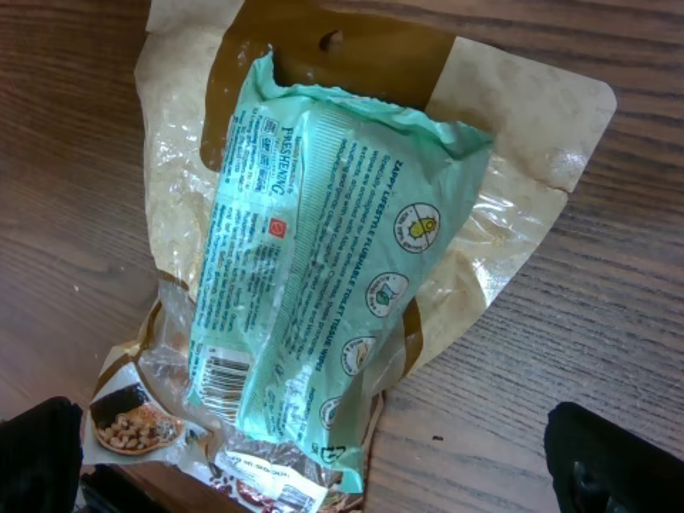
If horizontal pixel positions are counted from the image's right edge, is the kraft pouch at (522, 157)'s value larger or smaller than the gripper's?
smaller
Where should a text box go to avoid covering the kraft pouch at (522, 157), right or left?
left
If x were measured leftward from the right edge, which of the barcode at (223, 374) and the image centre would have the higher x, the centre or the object?
the object
To reach the barcode at (223, 374) from the image centre, should the gripper move away from or towards the image's left edge?
towards
